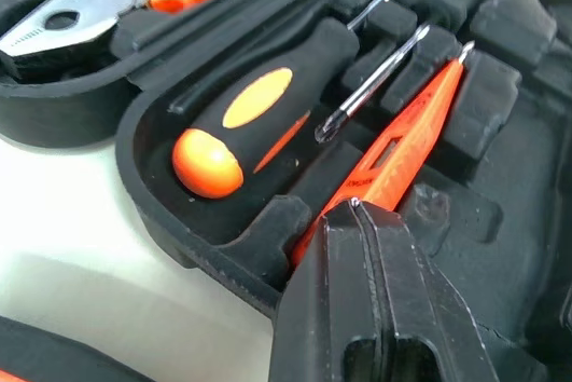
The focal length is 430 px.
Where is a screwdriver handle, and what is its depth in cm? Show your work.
Position in the image: (248, 125)
Endpoints: (242, 78), (292, 135)
Size in the image = sqrt((292 - 242)^2 + (135 - 78)^2) = 76 px
True size ≈ 2.0 cm
Distance from the camera = focal length * true size / size in the image = 430 * 2.0 / 76 = 11.3 cm
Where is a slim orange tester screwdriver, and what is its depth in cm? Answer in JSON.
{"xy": [384, 174], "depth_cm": 10.5}
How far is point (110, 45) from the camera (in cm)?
11.9
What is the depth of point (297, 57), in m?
0.125
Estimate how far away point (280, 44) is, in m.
0.131
